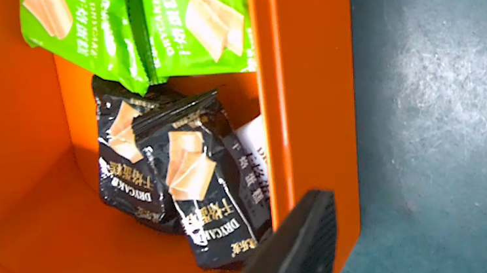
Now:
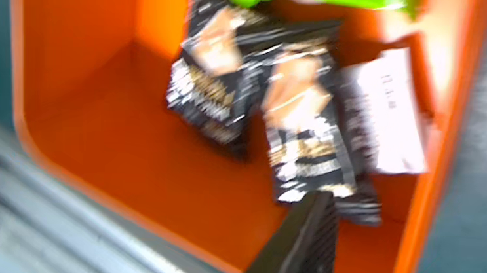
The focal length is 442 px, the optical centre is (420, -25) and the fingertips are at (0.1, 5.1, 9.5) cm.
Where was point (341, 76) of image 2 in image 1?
[232, 138]
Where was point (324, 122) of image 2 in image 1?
[220, 185]
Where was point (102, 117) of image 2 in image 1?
[46, 225]
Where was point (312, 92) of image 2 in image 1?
[203, 161]
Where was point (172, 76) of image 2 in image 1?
[101, 172]
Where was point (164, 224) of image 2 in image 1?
out of view
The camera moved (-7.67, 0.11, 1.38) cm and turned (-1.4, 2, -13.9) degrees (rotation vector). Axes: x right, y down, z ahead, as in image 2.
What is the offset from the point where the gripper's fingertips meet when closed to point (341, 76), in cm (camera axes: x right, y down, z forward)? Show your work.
Same point in image 1: (232, 138)
Lens distortion: small
Without the rotation = (232, 138) rotated by (1.4, -2, 13.9) degrees = (182, 77)
Disparity in x = 182 - 341 = -159 px
Pixels from centre = 182 - 420 = -238 px
Depth = (focal length · move right - pixels from centre · move ahead) / disparity = (442 · (-7.67) - (-238) · 1.38) / (-159) = (-3390.14 - (-328.44)) / (-159) = -3061.7 / (-159) = 19.3 cm
Right of the camera ≈ -3.5 cm
Down from the camera ≈ 4.1 cm
Offset = (right, down, depth) - fingertips = (-3.5, 4.1, 19.3) - (0.1, 5.1, 9.5) = (-3.6, -1.0, 9.8) cm
Would closing now pinch that exact spot? no
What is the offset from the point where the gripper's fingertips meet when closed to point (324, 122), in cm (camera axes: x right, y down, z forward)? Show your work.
Same point in image 1: (220, 185)
Lens distortion: small
Without the rotation = (220, 185) rotated by (1.4, -2, 13.9) degrees = (159, 120)
Disparity in x = 159 - 324 = -165 px
Pixels from centre = 159 - 420 = -261 px
Depth = (focal length · move right - pixels from centre · move ahead) / disparity = (442 · (-7.67) - (-261) · 1.38) / (-165) = (-3390.14 - (-360.18)) / (-165) = -3029.96 / (-165) = 18.4 cm
Right of the camera ≈ -4.0 cm
Down from the camera ≈ 5.7 cm
Offset = (right, down, depth) - fingertips = (-4.0, 5.7, 18.4) - (0.1, 5.1, 9.5) = (-4.1, 0.6, 8.9) cm
Would closing now pinch that exact spot? no
